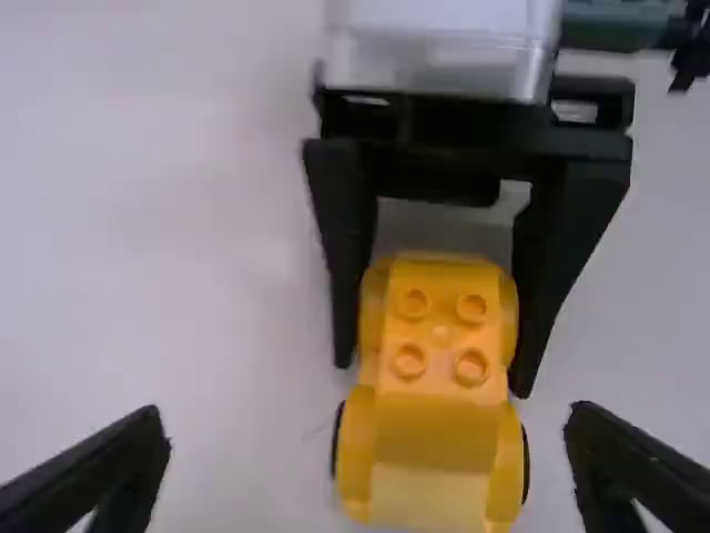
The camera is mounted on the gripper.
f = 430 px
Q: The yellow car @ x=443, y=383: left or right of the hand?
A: The answer is right.
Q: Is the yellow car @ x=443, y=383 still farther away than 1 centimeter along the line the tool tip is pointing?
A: yes
